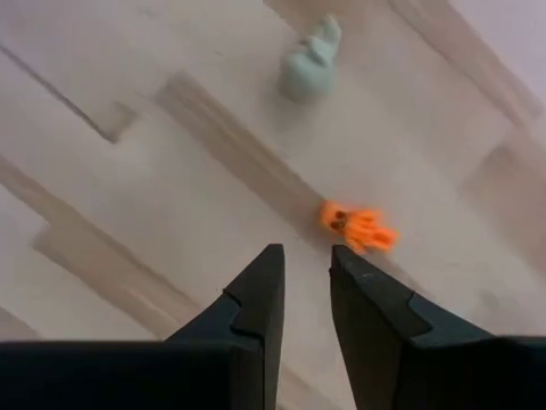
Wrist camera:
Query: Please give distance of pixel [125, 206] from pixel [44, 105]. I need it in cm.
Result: roughly 5.3 centimeters
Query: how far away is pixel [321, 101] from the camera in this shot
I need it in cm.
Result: 16.1 centimeters.
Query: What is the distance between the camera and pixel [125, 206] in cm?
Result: It's 16.2 centimeters away.
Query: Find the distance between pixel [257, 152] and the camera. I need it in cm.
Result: Looks like 16.2 centimeters.
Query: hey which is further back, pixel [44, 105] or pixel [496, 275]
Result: Farther: pixel [496, 275]
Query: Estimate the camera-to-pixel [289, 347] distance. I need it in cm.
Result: Pixel [289, 347] sits about 17.6 centimeters away.
